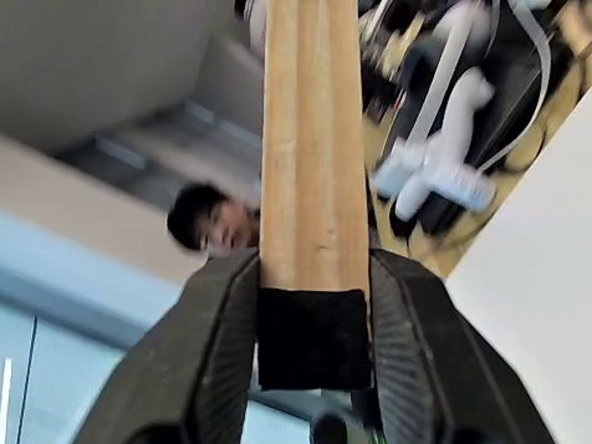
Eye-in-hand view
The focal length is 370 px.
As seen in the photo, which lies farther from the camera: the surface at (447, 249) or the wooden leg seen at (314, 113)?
the surface at (447, 249)
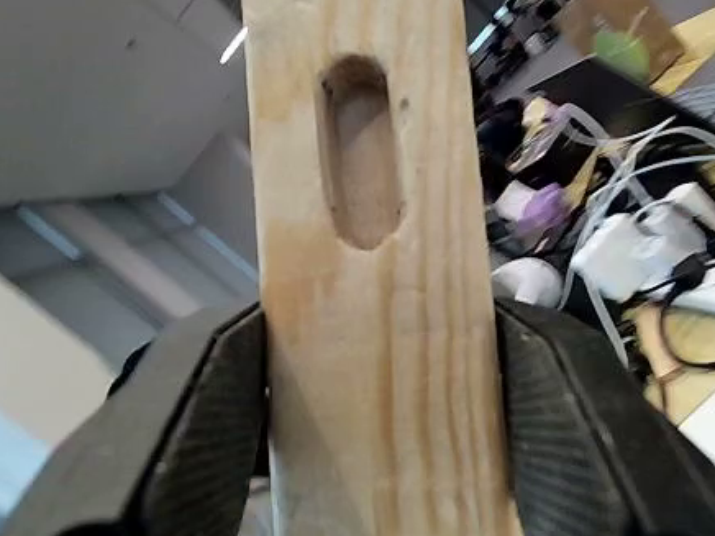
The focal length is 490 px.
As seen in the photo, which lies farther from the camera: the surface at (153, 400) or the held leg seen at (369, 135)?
the held leg seen at (369, 135)
